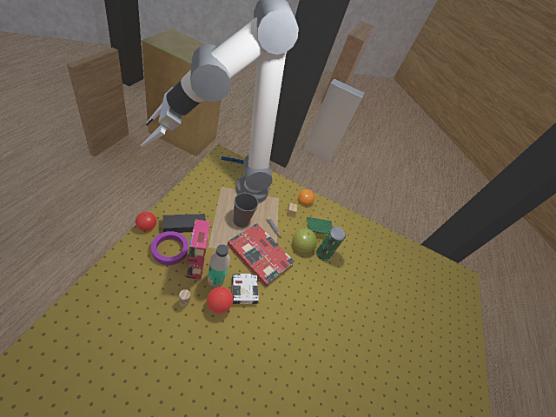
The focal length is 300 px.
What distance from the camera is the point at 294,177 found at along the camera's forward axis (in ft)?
8.68

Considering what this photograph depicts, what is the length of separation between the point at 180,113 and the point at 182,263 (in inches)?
16.73

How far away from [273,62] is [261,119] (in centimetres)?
16.5

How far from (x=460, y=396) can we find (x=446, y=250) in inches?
50.04

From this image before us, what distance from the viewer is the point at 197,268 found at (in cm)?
83.0

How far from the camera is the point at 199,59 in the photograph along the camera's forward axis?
2.281 ft

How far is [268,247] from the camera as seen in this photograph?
98.6 centimetres

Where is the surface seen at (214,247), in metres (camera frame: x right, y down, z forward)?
(-0.201, 0.122, 0.961)

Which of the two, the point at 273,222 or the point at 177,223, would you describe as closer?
the point at 177,223

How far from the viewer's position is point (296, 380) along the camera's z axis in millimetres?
778

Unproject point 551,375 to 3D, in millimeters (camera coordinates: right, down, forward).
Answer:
(1835, 1123, 2045)

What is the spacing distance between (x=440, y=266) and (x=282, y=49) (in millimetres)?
960

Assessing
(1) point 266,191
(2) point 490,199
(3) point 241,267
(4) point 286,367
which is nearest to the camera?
(4) point 286,367

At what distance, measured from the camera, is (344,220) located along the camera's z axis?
118.6cm

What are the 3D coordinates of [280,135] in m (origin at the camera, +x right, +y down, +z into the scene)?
(0.018, -0.594, 2.493)

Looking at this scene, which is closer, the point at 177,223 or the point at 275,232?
the point at 177,223

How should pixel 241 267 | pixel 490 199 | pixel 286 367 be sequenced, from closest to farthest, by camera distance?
pixel 286 367
pixel 241 267
pixel 490 199

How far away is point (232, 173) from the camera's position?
119.1cm

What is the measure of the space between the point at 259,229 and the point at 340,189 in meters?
1.81

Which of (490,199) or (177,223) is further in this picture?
(490,199)

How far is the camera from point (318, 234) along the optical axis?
3.522 feet

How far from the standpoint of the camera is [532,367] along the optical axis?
205.0 cm

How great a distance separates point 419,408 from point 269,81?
947 millimetres
